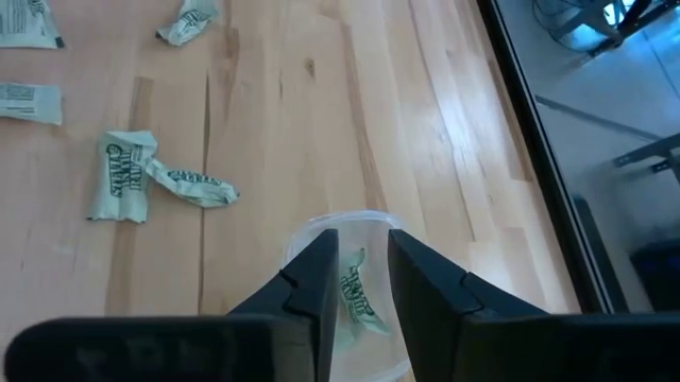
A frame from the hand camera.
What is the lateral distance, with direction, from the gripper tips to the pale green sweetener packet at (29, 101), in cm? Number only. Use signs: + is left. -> 17.4
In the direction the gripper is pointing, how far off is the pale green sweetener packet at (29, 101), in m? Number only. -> 0.090
